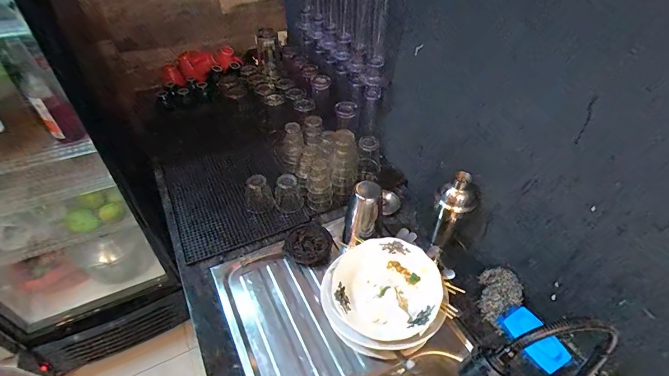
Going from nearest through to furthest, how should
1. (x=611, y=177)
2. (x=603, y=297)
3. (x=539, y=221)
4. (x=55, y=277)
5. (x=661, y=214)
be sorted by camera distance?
1. (x=661, y=214)
2. (x=611, y=177)
3. (x=603, y=297)
4. (x=539, y=221)
5. (x=55, y=277)

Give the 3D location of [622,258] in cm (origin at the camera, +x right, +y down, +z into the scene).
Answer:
(42.8, 10.4, 51.9)

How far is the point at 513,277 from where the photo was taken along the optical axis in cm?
70.4

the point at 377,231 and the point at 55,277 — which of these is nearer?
the point at 377,231

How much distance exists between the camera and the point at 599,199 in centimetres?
52.3

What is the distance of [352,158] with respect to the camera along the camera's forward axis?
829 millimetres

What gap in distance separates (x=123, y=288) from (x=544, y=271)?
4.443ft

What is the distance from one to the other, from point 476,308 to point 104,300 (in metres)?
1.261

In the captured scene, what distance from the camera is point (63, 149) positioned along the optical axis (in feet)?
2.946

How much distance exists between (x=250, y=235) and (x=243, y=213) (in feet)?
0.203

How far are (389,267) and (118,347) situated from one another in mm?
1291

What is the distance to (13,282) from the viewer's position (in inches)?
43.82

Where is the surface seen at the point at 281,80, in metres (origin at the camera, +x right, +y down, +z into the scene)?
(-0.166, -0.340, 1.100)

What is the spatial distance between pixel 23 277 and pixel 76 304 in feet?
0.610

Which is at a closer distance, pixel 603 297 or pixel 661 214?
pixel 661 214

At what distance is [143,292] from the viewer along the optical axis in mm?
1285

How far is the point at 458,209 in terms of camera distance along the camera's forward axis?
0.724m

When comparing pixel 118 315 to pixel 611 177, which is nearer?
pixel 611 177

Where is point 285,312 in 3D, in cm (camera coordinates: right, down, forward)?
(-9.7, 24.9, 69.5)

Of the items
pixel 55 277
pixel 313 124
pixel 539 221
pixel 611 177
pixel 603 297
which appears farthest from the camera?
pixel 55 277

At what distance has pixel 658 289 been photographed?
484 mm

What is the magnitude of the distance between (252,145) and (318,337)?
2.244 ft

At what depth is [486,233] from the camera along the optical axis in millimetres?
765
